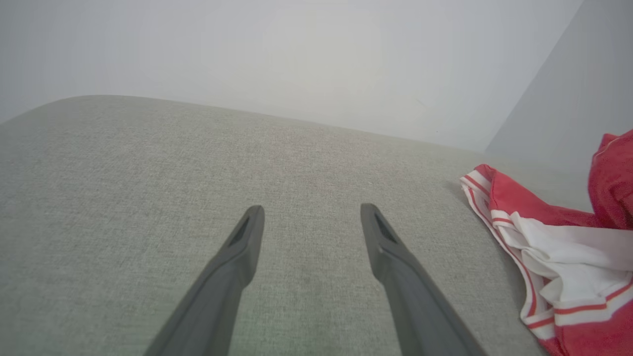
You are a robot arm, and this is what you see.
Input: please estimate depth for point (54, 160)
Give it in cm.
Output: In this image, the depth of point (54, 160) is roughly 22.0 centimeters.
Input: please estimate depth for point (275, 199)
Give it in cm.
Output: In this image, the depth of point (275, 199) is roughly 22.0 centimeters.
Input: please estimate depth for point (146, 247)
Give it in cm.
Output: In this image, the depth of point (146, 247) is roughly 16.5 centimeters.
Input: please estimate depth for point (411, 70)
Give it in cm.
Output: In this image, the depth of point (411, 70) is roughly 55.4 centimeters.
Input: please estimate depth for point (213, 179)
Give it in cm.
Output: In this image, the depth of point (213, 179) is roughly 22.9 centimeters.
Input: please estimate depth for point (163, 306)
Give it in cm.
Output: In this image, the depth of point (163, 306) is roughly 13.9 centimeters.
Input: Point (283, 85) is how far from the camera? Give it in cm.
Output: The picture puts point (283, 85) at a depth of 55.9 centimeters.
